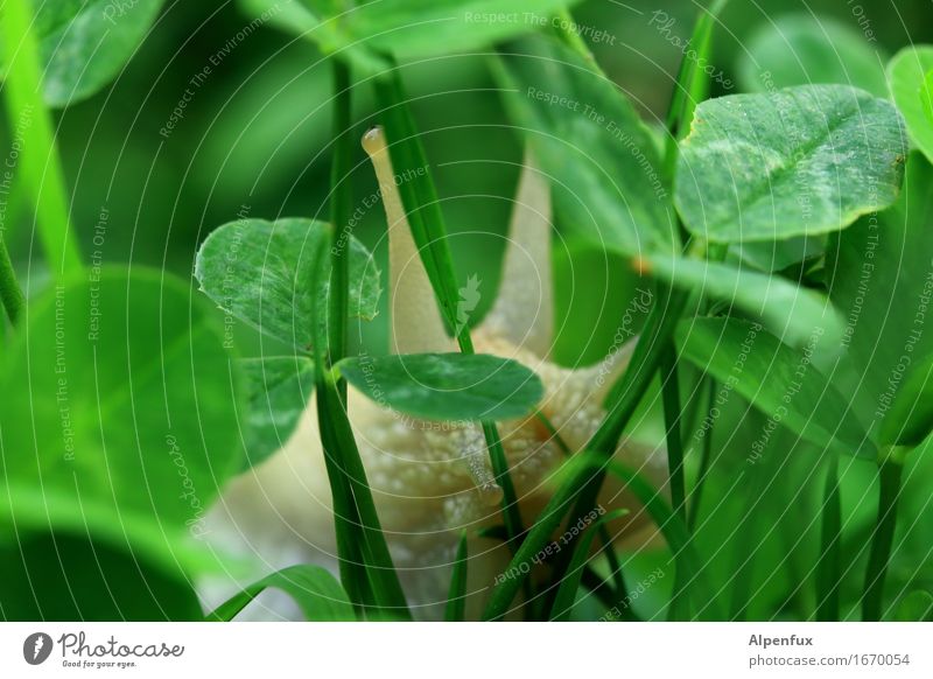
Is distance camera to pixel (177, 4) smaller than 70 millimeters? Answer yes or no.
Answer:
no
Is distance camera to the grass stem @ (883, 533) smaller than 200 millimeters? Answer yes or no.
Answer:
yes
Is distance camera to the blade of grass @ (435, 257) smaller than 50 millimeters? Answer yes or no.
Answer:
no
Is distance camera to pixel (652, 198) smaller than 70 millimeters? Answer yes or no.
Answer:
no
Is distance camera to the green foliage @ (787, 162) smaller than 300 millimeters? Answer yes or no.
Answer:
yes
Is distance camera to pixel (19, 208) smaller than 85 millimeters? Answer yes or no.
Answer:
no
